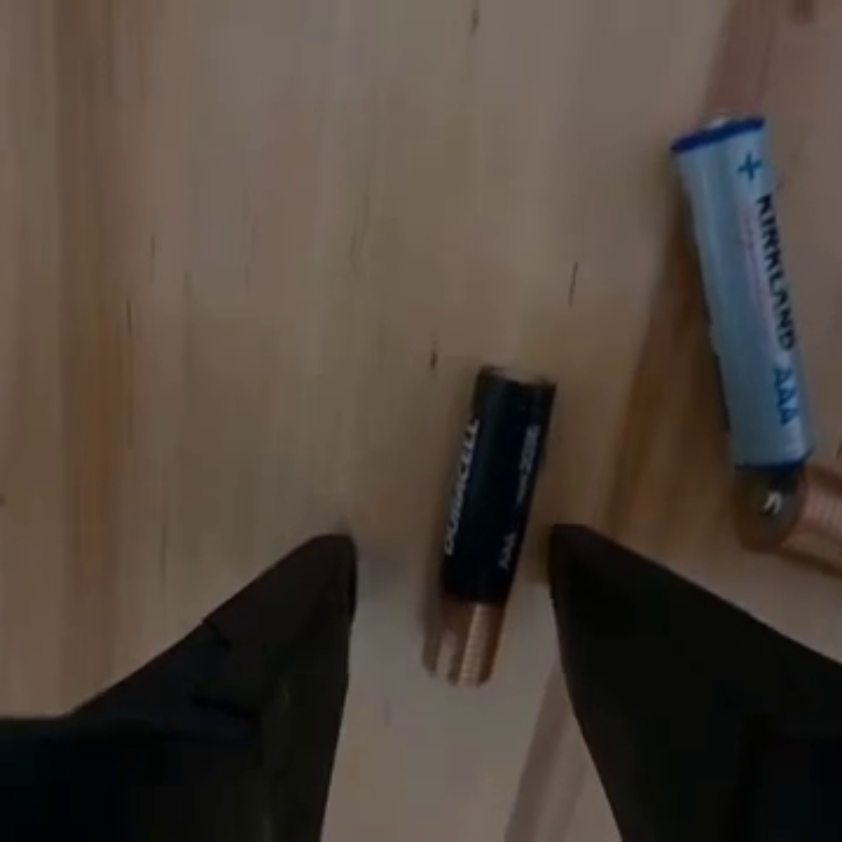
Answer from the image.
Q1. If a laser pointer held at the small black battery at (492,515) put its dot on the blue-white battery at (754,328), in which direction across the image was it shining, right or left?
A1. right

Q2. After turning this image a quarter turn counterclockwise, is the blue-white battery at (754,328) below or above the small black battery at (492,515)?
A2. above

